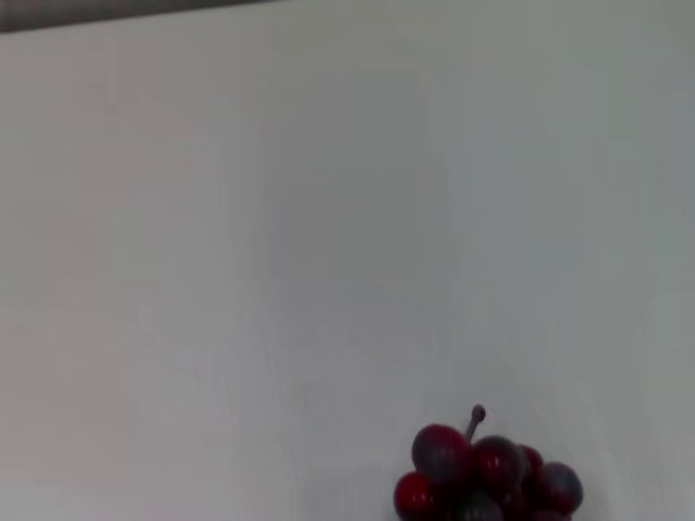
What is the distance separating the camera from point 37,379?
332mm

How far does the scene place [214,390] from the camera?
31.7 centimetres

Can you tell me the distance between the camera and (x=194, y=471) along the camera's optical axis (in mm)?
301

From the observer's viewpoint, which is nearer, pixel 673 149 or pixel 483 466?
pixel 483 466

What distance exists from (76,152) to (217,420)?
0.188m

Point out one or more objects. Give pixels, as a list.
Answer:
- short stem (478, 414)

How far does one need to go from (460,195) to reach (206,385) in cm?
16.9

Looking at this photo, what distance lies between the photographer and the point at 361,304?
0.336 metres

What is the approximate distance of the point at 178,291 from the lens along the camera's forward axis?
1.130 feet

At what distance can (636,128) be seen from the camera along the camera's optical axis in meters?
0.383

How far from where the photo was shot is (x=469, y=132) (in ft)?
1.266

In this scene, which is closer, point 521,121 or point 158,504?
point 158,504

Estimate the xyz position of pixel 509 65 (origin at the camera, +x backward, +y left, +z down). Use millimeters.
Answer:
(-413, -105, -123)

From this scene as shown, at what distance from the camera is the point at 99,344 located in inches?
13.18

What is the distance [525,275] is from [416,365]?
7.5 centimetres

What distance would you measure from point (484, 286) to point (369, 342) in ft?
0.218

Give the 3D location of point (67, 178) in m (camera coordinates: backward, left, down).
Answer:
(-0.383, 0.156, -0.049)

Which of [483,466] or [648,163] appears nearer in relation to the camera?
[483,466]
